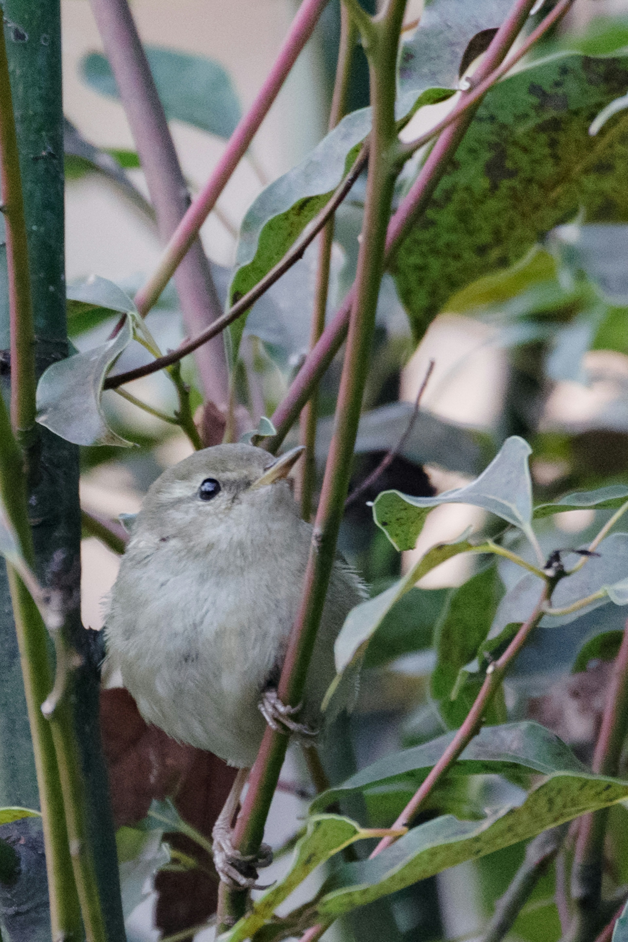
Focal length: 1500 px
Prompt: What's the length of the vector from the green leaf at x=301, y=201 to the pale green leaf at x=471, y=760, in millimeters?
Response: 119 millimeters.

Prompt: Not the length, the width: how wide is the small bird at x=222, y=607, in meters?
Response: 0.063 meters.

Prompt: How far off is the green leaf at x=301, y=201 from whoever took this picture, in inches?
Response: 11.8 inches.

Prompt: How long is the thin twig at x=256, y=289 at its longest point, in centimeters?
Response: 7.2 centimeters.

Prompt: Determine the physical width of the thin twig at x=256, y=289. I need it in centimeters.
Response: 0.2 centimeters.

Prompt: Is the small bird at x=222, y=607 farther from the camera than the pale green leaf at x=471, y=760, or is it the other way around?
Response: The small bird.

